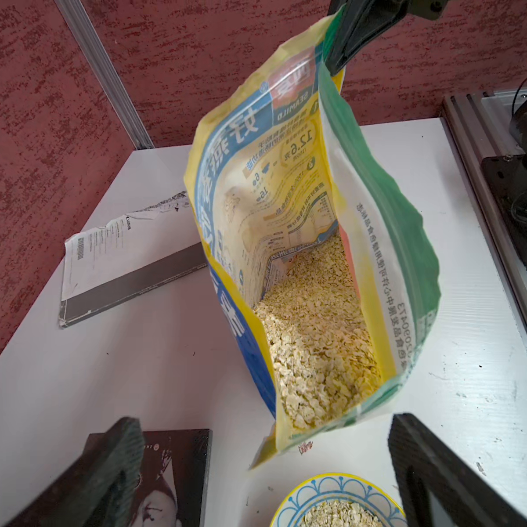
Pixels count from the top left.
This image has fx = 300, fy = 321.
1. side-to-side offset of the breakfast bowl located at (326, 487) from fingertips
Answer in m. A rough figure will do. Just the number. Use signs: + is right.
0.05
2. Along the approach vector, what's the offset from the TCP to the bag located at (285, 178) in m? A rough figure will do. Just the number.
0.17
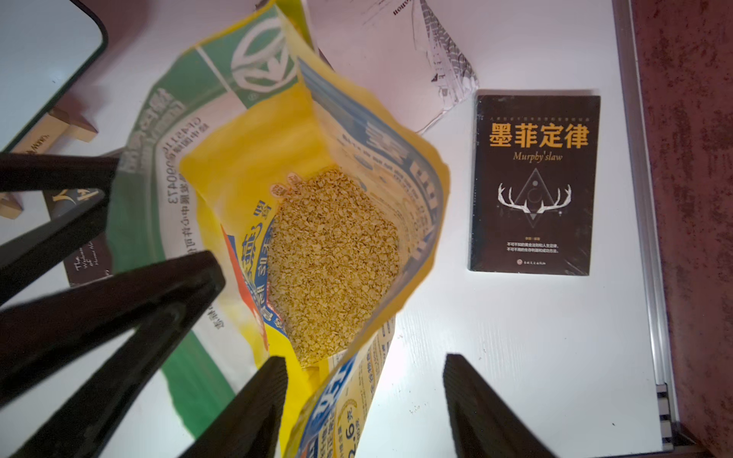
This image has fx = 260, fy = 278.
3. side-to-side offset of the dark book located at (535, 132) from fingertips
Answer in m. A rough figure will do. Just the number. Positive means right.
0.21
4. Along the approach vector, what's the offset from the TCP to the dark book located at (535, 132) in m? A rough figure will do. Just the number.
0.27
